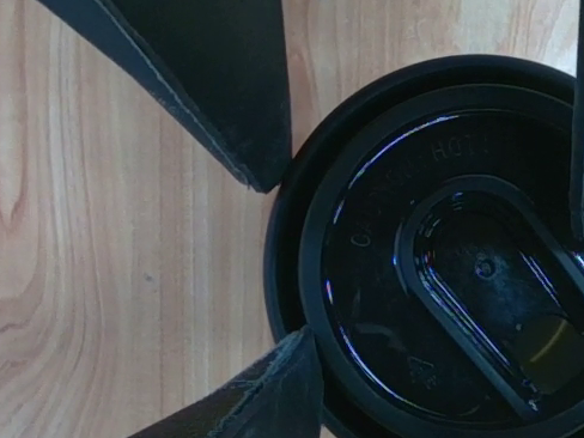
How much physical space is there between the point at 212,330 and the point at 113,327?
0.105 ft

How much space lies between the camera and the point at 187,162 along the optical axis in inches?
10.59

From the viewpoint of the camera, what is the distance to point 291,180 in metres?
0.156

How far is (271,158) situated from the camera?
0.515 ft

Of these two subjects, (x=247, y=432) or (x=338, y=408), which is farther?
(x=338, y=408)

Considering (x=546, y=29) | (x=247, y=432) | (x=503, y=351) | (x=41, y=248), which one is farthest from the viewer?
(x=41, y=248)

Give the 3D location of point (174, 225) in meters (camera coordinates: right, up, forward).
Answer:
(-0.036, -0.003, 0.268)

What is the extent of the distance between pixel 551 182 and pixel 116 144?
169 mm

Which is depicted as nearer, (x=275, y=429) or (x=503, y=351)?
(x=275, y=429)

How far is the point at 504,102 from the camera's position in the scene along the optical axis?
0.476 feet

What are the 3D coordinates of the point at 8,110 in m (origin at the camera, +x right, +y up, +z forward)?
(-0.088, 0.034, 0.283)

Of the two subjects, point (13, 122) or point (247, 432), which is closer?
point (247, 432)

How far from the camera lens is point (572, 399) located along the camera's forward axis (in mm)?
133

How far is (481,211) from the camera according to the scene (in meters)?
0.143

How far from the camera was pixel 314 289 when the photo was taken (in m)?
0.147

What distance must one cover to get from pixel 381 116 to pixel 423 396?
0.177 feet

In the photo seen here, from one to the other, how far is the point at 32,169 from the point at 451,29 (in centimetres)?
14.3

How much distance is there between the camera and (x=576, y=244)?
0.453 feet

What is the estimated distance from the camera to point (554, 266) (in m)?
0.138

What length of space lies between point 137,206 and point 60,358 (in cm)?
5.5

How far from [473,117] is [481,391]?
5.2 cm

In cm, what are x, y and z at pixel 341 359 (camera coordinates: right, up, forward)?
(0.9, -2.6, 14.4)

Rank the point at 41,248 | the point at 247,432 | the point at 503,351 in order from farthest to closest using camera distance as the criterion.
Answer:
the point at 41,248
the point at 503,351
the point at 247,432
